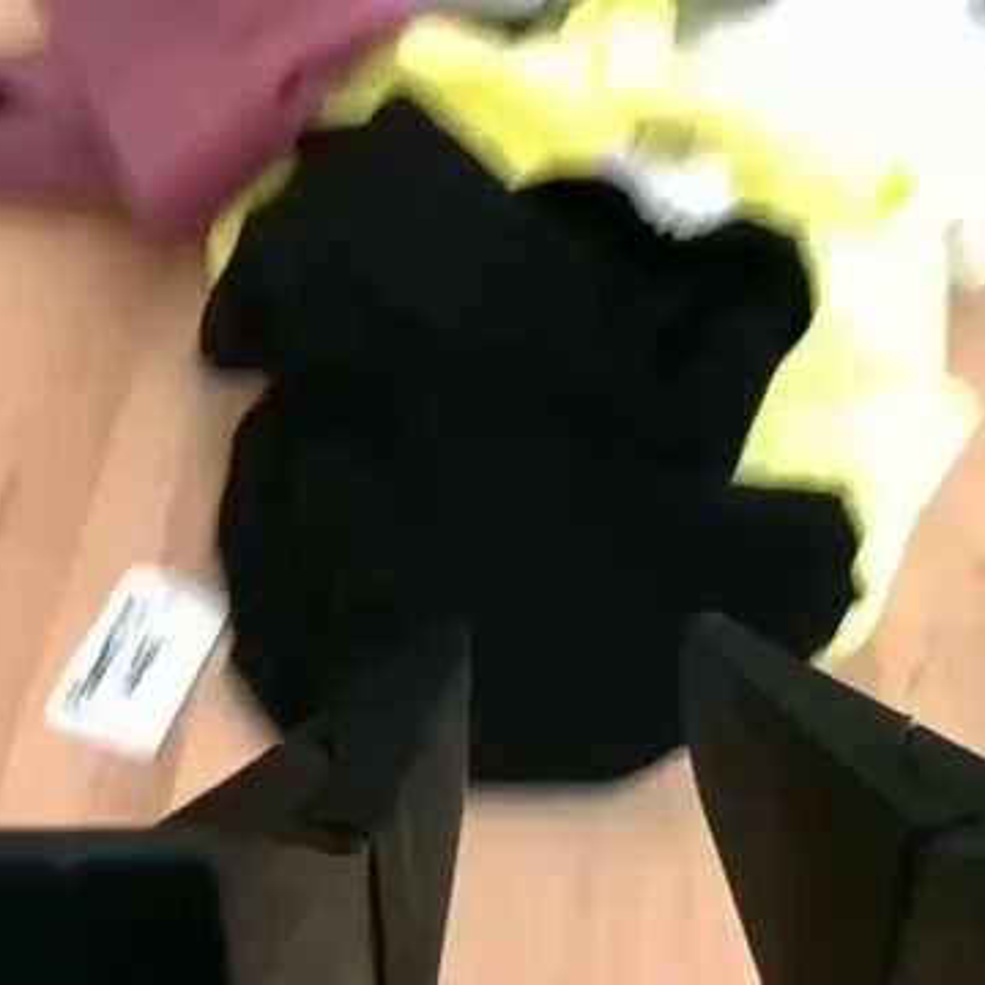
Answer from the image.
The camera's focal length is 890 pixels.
How far sideways must you move the gripper to be aligned with the white tag @ x=138, y=660? Use metres. A rough figure will do.
=> 0.12 left
In your own frame, how far and which ways do you need to move to touch the black cloth @ x=515, y=351? Use metres. A rough figure will do.
=> 0.00 left, 0.01 up, 0.13 forward
How much up or down, in tool terms, separates the jaws' aim from the white tag @ x=138, y=660? Use metres. A rough figure will do.
=> 0.08 down
What's the forward offset of the white tag @ x=138, y=660 from the fingertips along the tool axis? Use metres. A rough figure will do. Just the number.
=> 0.14
Give the vertical distance between the gripper's pointing direction and the yellow cloth @ x=556, y=99 in the hand-mounted camera view. Use metres. A rough figure will do.
=> 0.08 up
Would moving the gripper 0.086 meters in its pointing direction leave it still before the yellow cloth @ x=556, y=99? (Y/N)
=> Y
